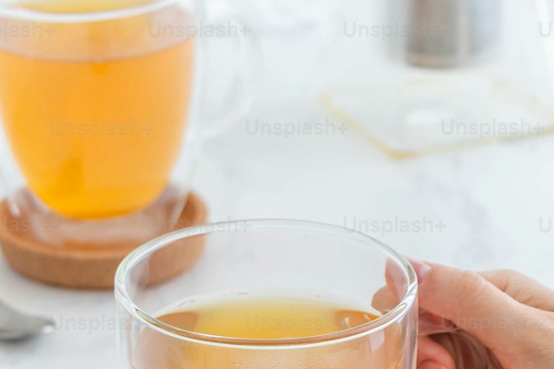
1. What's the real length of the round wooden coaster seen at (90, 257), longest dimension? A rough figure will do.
about 8 centimetres
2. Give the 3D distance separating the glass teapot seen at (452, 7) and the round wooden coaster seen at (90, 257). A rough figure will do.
about 23 centimetres
